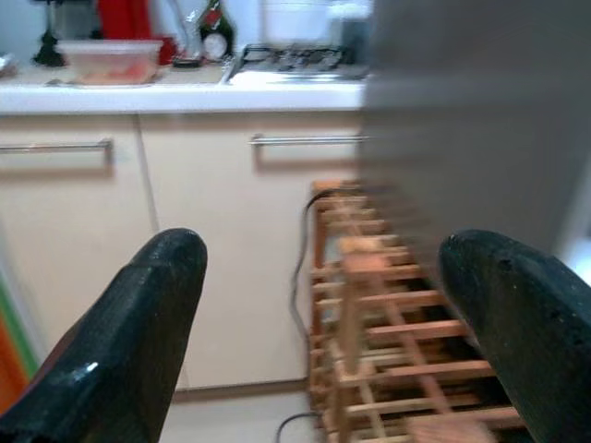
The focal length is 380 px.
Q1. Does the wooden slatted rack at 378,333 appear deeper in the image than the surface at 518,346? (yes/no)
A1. yes

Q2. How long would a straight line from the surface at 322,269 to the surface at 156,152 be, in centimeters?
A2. 38.0 centimeters

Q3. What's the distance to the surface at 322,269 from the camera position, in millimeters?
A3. 749 millimeters

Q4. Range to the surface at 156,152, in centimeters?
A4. 64.8 centimeters

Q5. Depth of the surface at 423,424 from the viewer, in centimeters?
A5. 27.6 centimeters

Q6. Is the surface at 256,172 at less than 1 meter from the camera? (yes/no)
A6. yes

